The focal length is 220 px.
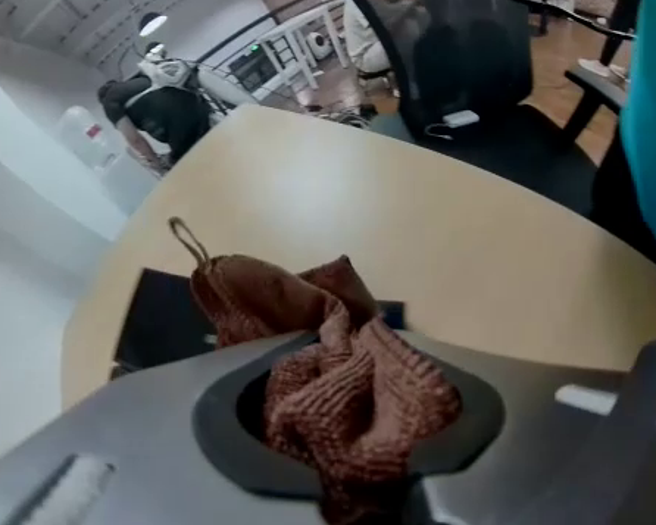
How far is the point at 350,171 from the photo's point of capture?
0.662 feet

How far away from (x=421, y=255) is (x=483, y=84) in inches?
21.75

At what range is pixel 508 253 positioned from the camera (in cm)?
11.8

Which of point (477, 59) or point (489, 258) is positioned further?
point (477, 59)

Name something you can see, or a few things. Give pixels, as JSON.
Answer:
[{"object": "bunched brown cloth", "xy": [359, 394]}]

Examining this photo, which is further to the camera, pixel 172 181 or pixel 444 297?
pixel 172 181

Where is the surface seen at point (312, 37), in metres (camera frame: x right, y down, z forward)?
(-0.202, -2.591, 1.795)

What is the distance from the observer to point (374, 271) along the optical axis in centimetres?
15.7

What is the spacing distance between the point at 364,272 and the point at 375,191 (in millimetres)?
72

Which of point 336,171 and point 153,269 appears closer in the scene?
point 336,171

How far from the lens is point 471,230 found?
0.13 m

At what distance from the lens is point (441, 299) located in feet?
0.42

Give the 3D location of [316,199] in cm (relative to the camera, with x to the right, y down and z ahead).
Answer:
(-1.1, -6.1, 20.8)

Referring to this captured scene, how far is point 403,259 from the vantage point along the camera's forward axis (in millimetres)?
149

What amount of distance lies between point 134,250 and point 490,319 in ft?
1.86

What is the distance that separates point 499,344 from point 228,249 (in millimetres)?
252

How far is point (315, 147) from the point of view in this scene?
244mm

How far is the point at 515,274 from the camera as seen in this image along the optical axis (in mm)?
111
